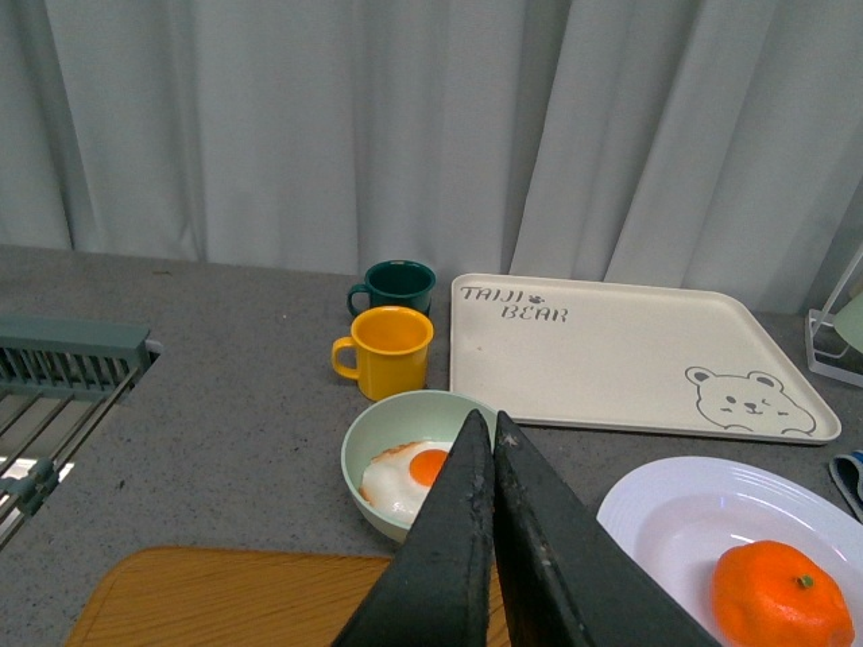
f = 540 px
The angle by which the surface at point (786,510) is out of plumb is 65°.
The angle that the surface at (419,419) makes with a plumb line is 23°.
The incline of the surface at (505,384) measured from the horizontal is 1°.
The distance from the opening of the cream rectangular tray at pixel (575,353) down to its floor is 1.0 centimeters.
